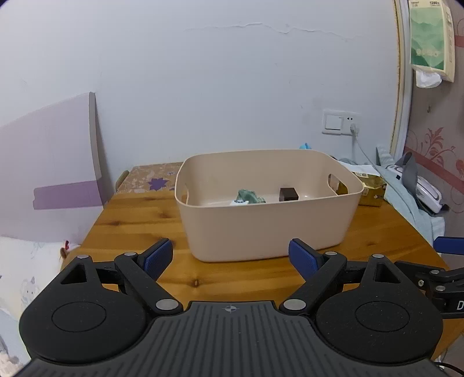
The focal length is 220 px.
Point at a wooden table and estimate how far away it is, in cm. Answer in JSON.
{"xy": [139, 220], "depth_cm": 44.1}
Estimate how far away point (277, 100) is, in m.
0.665
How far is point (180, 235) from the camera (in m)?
0.401
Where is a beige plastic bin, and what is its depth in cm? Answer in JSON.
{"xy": [261, 232], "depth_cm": 29.4}
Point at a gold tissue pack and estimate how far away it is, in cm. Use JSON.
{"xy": [368, 188], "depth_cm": 43.1}
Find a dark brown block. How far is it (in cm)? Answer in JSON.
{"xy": [288, 193], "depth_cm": 45.5}
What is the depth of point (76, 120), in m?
0.552
